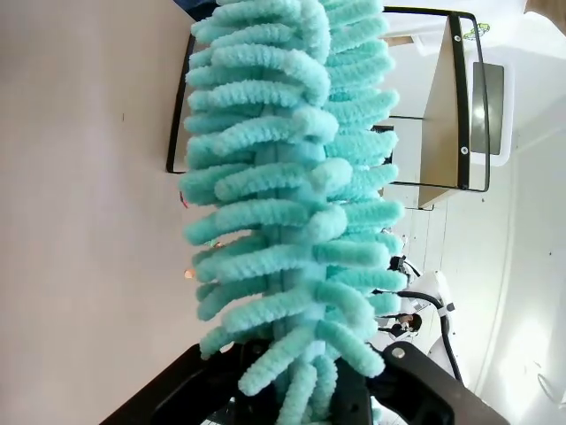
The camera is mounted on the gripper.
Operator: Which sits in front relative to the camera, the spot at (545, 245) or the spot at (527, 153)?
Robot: The nearer one is the spot at (545, 245).
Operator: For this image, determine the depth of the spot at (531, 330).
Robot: Maybe 2.21 metres.
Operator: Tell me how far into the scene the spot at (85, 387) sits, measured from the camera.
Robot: It's 0.25 metres away.
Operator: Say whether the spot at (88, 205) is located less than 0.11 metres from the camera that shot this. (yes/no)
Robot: No
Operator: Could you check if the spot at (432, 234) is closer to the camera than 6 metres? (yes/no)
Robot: Yes
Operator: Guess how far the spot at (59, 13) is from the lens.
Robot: It's about 0.19 metres away.
